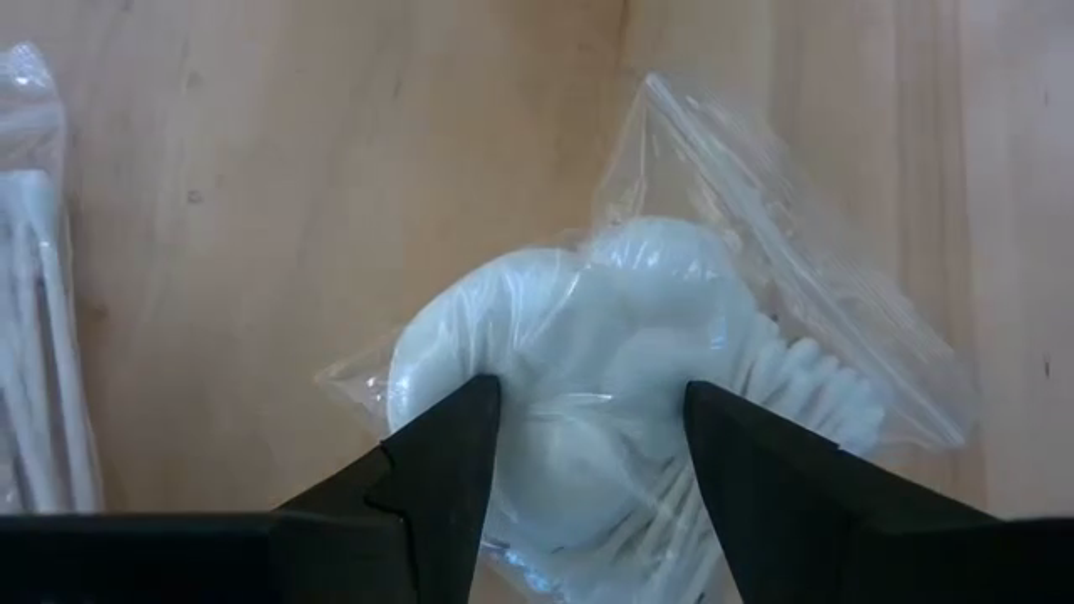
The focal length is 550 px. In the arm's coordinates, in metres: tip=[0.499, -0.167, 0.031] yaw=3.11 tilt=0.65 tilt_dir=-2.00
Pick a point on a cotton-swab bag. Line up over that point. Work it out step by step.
Cotton-swab bag: pixel (646, 395)
Going straight down, the gripper lands at: (591, 402)
Offset right in the picture: about 0.008 m
Offset up in the picture: about 0.001 m
Picture right, in the arm's axes = (cos(yaw), sin(yaw)) = (cos(3.11), sin(3.11)) = (-1.000, 0.032)
Picture up, in the arm's axes = (-sin(yaw), cos(yaw)) = (-0.032, -1.000)
Move = offset right * picture right + offset up * picture up = 0.008 * (-1.000, 0.032) + 0.001 * (-0.032, -1.000) = (-0.008, -0.001) m
Target = tip + move = (0.499, -0.167) + (-0.008, -0.001) = (0.491, -0.168) m
Length of the move = sqrt((-0.008)^2 + (-0.001)^2) = 0.008 m
Lined up already (within 0.02 m)? 0.008 < 0.02, so yes
